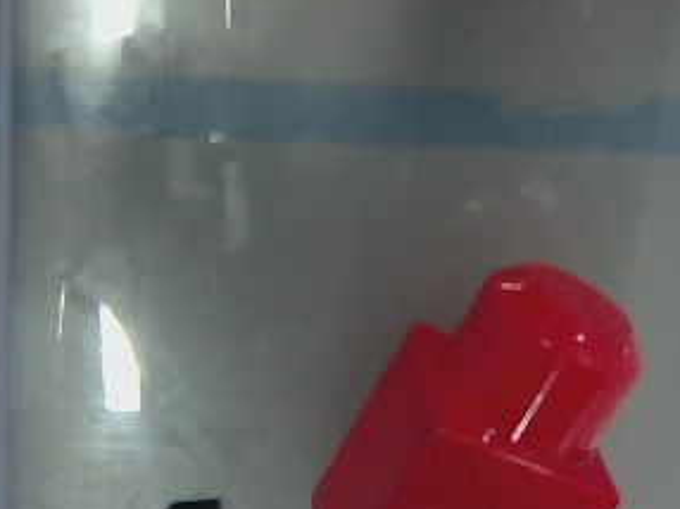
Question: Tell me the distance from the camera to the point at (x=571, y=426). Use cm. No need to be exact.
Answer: roughly 16 centimeters

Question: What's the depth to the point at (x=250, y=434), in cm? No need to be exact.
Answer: roughly 20 centimeters

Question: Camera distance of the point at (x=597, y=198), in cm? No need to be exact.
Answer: roughly 18 centimeters

